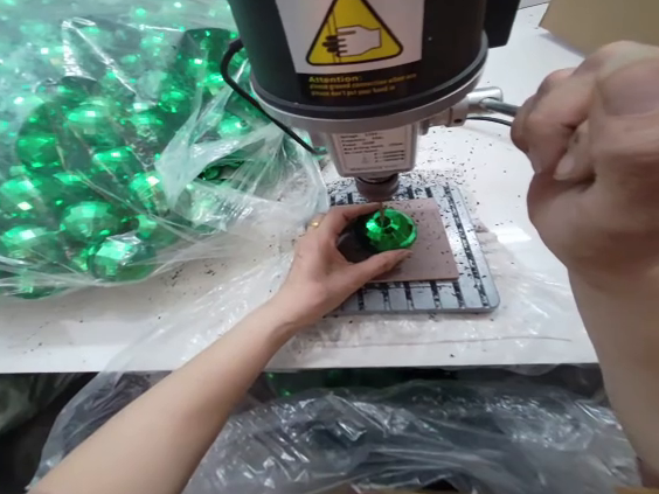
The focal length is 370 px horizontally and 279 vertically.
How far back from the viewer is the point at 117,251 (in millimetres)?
310

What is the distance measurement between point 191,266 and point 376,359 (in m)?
0.235

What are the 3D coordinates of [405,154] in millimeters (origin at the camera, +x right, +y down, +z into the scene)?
(39, -64, 185)

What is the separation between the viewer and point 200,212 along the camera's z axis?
338 mm

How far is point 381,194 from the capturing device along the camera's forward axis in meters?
0.251

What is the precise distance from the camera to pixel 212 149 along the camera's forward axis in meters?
0.294

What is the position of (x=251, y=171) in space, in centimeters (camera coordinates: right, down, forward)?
(-9.5, -12.0, 42.2)

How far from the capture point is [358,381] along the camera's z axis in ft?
2.595

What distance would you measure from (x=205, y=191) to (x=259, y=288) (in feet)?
0.485

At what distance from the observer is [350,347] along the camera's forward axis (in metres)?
0.366

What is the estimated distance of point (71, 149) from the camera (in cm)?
34.7

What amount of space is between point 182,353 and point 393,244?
0.845ft

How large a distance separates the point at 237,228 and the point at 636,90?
0.314 m

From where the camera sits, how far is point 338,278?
316mm

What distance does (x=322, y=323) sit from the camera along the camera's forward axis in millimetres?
377

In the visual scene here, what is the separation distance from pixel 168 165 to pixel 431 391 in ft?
1.348

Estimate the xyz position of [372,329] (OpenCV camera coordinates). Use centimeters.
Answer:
(3.8, 9.7, 37.0)
